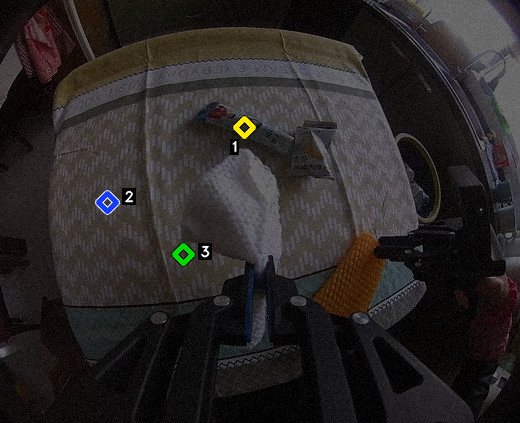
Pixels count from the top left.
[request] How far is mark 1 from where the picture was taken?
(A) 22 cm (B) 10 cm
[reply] (A) 22 cm
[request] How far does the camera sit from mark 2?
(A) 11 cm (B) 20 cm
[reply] (B) 20 cm
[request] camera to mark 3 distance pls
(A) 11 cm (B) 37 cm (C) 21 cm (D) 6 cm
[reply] (C) 21 cm
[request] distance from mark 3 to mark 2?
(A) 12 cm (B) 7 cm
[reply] (A) 12 cm
